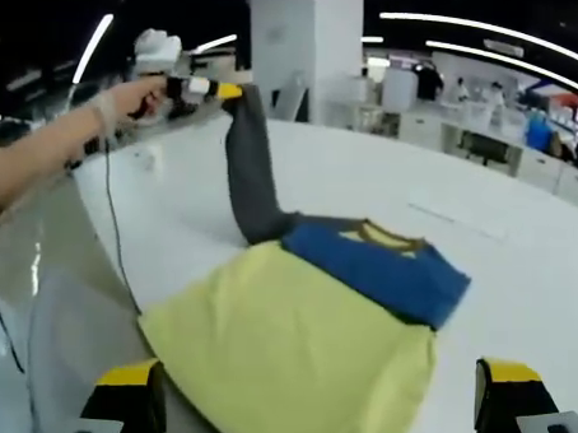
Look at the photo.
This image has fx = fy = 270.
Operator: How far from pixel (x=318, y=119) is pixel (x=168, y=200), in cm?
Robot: About 254.2 cm, straight-line.
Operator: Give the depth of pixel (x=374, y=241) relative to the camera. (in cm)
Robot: It's 47.3 cm away.
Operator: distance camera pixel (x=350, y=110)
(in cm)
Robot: Around 306.2 cm.
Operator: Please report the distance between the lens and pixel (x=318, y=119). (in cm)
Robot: Maybe 290.7 cm.
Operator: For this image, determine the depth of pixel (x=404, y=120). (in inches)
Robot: Somewhere near 87.8 in.
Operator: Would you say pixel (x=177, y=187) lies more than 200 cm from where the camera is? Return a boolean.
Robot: False
